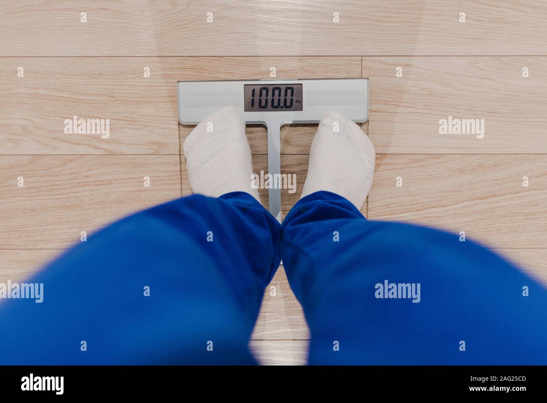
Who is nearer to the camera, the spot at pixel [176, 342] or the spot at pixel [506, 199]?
spot at pixel [176, 342]
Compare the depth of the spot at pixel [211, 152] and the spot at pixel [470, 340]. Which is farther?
spot at pixel [211, 152]
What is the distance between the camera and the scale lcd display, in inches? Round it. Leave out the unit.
26
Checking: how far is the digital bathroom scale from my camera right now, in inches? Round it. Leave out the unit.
26
